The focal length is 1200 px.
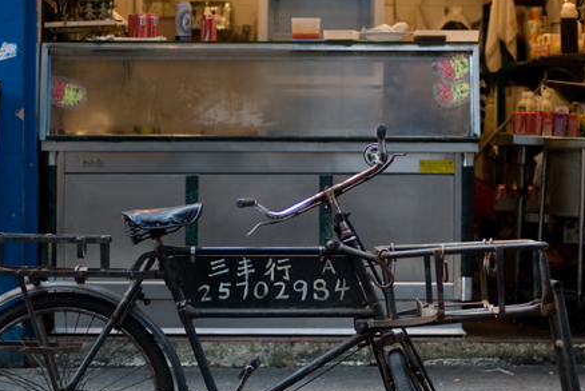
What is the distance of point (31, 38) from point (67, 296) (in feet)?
9.53

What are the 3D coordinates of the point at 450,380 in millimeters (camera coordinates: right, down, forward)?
(899, 1053, 6832)

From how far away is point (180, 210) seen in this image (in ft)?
14.9

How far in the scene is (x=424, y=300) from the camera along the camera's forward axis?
471 centimetres

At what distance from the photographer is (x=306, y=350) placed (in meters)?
7.23

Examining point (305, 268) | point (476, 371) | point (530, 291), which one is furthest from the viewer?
point (530, 291)

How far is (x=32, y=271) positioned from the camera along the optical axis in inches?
183

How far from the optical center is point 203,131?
7389 mm

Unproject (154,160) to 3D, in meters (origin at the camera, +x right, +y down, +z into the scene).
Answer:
(-0.84, -0.21, 7.31)

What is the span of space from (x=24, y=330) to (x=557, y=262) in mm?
4752

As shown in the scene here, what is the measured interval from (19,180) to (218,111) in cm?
126

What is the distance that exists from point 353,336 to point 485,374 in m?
2.59

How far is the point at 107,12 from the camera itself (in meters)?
8.11

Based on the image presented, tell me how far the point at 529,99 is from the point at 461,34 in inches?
57.4

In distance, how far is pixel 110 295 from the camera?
467 cm

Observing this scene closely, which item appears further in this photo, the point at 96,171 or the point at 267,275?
the point at 96,171

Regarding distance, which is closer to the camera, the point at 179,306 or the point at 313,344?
the point at 179,306

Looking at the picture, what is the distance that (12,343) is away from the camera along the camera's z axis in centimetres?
462

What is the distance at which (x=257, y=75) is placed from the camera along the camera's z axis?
7367 millimetres

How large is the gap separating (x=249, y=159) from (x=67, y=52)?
1.27 m

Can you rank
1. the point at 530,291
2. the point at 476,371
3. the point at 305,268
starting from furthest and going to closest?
the point at 530,291 > the point at 476,371 > the point at 305,268

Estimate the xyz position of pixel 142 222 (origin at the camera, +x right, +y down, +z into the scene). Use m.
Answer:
(-0.56, 0.10, 4.51)
